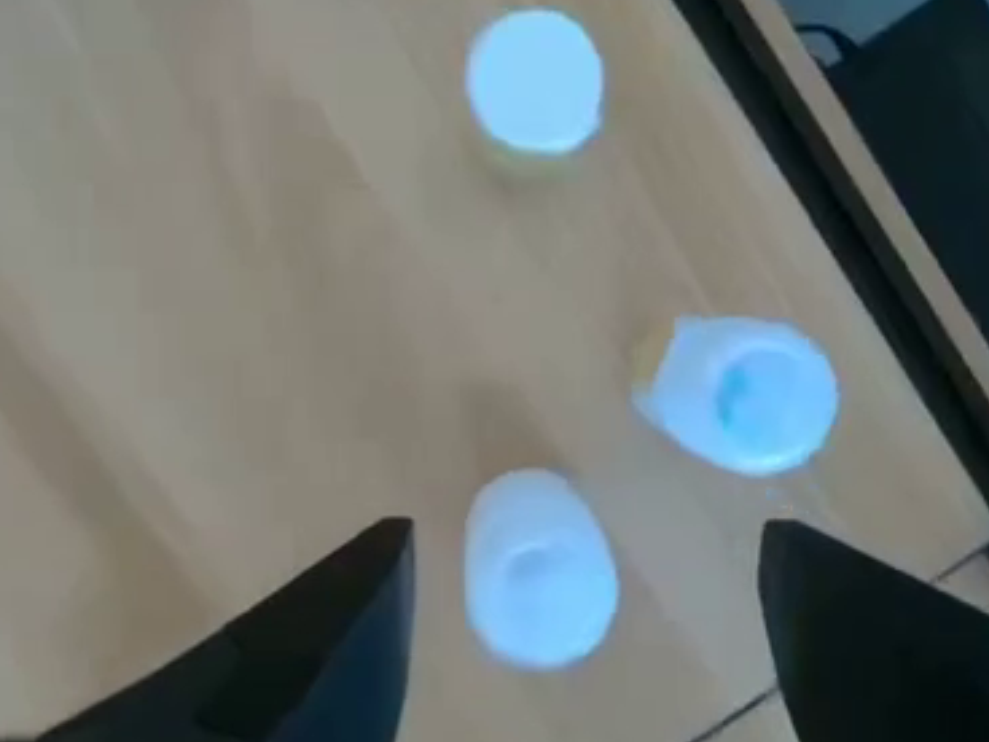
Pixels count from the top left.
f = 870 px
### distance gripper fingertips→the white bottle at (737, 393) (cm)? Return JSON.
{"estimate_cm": 8}

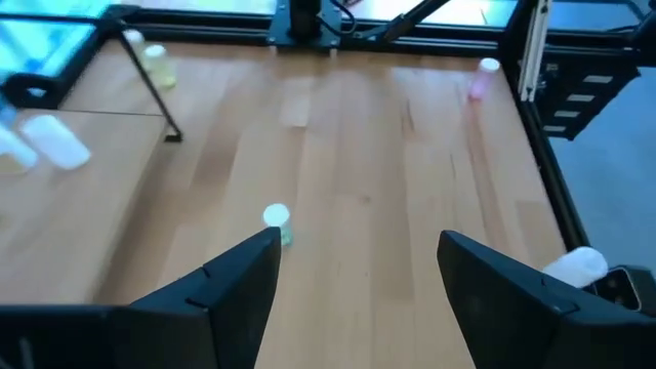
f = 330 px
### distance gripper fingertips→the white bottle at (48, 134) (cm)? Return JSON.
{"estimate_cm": 40}

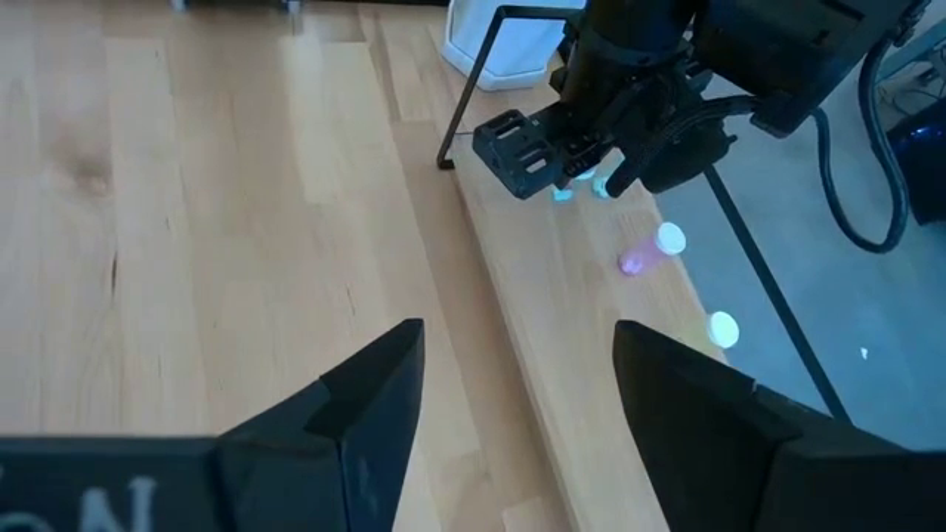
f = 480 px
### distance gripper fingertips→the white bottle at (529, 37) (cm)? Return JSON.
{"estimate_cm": 44}

